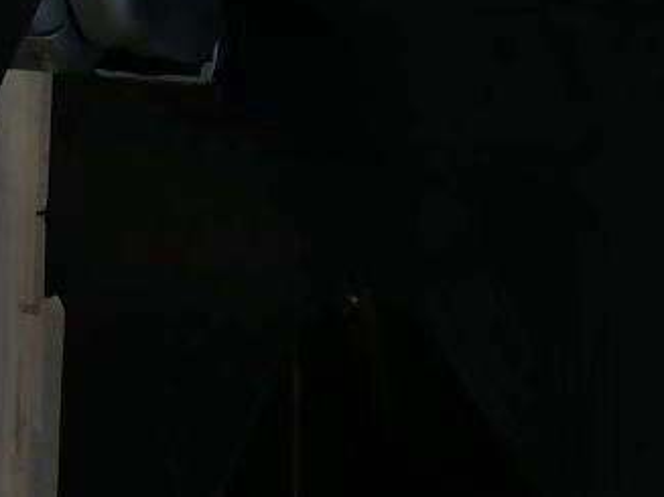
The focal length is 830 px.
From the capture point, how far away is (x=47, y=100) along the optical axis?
1.820 feet

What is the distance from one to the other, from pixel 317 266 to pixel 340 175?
2.81 inches

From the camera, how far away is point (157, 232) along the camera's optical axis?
593mm

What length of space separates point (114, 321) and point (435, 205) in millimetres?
258

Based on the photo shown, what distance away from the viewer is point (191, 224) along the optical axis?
1.942ft

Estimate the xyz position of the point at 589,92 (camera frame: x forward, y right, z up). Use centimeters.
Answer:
(56.5, 17.6, 10.9)

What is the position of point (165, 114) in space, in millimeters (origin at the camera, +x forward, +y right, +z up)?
(563, -118, 95)

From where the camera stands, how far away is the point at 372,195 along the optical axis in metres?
0.586

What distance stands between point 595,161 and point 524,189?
0.173 feet

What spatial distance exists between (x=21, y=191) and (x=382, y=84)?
274mm

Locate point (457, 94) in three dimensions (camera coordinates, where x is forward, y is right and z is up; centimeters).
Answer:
(56.2, 8.6, 10.7)

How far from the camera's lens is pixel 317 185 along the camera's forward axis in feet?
1.909

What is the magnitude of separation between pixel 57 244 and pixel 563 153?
1.225 feet

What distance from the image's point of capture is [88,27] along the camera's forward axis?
0.732ft

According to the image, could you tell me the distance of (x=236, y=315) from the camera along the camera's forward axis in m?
0.620

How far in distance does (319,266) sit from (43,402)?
0.251 m

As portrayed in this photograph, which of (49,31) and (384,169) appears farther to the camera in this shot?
(384,169)

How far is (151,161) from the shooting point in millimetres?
576

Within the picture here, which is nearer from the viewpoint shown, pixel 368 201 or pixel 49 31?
pixel 49 31

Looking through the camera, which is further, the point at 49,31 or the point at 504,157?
the point at 504,157

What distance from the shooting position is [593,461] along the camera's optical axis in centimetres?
66.9
